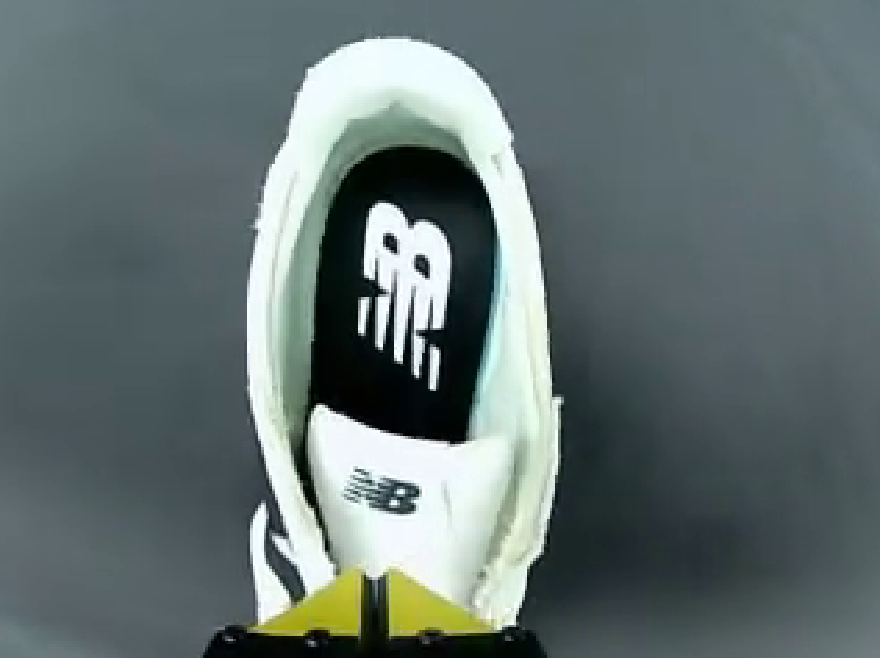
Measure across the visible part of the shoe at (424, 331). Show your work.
Actual size ≈ 7.7 cm
Opposite edges: (248, 331), (545, 331)
Size in the image = 545 − 248 = 297 px
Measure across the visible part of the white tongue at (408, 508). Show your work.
Actual size ≈ 4.4 cm
Opposite edges: (316, 492), (494, 523)
Size in the image = √((494 − 316)² + (523 − 492)²) = 181 px
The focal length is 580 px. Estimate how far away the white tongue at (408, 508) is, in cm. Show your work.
Depth = focal length × actual size / size in the image = 580 × 4.4 / 181 = 14.1 cm
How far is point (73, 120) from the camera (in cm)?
22.7
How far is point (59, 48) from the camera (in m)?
0.223
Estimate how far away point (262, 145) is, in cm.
22.7
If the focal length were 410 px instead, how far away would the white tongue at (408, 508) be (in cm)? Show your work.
Depth = focal length × actual size / size in the image = 410 × 4.4 / 181 = 10.0 cm
